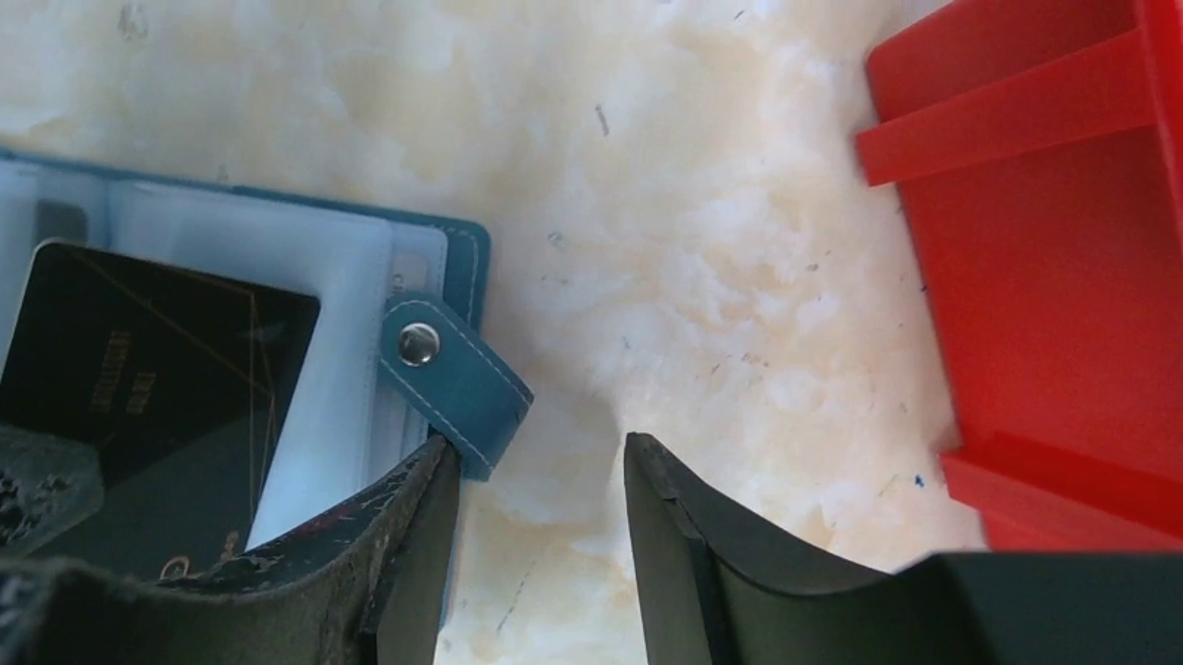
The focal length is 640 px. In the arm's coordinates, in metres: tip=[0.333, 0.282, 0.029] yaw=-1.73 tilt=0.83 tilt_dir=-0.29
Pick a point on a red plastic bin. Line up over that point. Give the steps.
Red plastic bin: pixel (1024, 146)
Where the gripper would land: (536, 436)
Offset right in the image ~ 0.082 m
Offset up in the image ~ 0.062 m
Image right, in the arm's axes = (cos(yaw), sin(yaw)) = (cos(-1.73), sin(-1.73)) = (-0.159, -0.987)
Image up, in the arm's axes = (-sin(yaw), cos(yaw)) = (0.987, -0.159)
Move = offset right * image right + offset up * image up = 0.082 * (-0.159, -0.987) + 0.062 * (0.987, -0.159) = (0.048, -0.091) m
New position = tip + move = (0.333, 0.282) + (0.048, -0.091) = (0.381, 0.191) m
Distance to move = sqrt(0.048**2 + (-0.091)**2) = 0.103 m
Lined up before moving (within 0.02 m)? 0.103 >= 0.02, so no
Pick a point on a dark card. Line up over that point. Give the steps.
Dark card: pixel (158, 349)
Where the gripper would land: (536, 436)
Offset right in the image ~ -0.077 m
Offset up in the image ~ 0.023 m
Image right, in the arm's axes = (cos(yaw), sin(yaw)) = (cos(-1.73), sin(-1.73)) = (-0.159, -0.987)
Image up, in the arm's axes = (-sin(yaw), cos(yaw)) = (0.987, -0.159)
Move = offset right * image right + offset up * image up = -0.077 * (-0.159, -0.987) + 0.023 * (0.987, -0.159) = (0.035, 0.072) m
New position = tip + move = (0.333, 0.282) + (0.035, 0.072) = (0.368, 0.354) m
Distance to move = sqrt(0.035**2 + 0.072**2) = 0.080 m
Lined up before moving (within 0.02 m)? 0.080 >= 0.02, so no
